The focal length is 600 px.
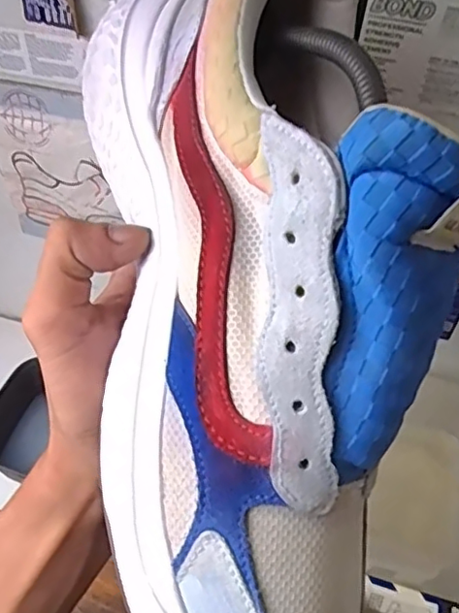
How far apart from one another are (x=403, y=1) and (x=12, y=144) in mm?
280

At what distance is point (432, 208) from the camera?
0.164 metres

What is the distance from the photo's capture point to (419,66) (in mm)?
336

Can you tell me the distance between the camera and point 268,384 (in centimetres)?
18.1

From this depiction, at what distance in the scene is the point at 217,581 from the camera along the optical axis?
0.606 ft

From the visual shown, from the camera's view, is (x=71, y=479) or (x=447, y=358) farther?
(x=447, y=358)

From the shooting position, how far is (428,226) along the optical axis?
0.546 ft

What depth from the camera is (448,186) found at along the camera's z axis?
16.1cm

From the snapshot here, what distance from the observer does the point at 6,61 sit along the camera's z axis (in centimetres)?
41.2

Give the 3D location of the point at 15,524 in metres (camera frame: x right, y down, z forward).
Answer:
(-0.094, 0.096, 0.254)

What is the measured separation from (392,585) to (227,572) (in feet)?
0.981

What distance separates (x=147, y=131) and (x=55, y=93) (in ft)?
0.710

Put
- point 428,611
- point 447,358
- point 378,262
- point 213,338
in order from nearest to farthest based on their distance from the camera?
1. point 378,262
2. point 213,338
3. point 428,611
4. point 447,358

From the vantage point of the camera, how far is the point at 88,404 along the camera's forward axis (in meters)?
0.225

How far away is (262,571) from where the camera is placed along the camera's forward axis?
0.185 m

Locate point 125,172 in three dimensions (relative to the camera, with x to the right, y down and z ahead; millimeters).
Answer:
(-43, -54, 247)

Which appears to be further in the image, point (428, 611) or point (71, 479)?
point (428, 611)

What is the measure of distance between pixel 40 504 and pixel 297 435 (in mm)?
130

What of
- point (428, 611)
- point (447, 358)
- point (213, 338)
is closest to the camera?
point (213, 338)

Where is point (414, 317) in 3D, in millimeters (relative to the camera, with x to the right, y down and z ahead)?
(52, 4, 175)

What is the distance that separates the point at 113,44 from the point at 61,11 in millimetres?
158

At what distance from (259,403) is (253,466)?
0.76 inches

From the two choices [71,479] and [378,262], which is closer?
[378,262]
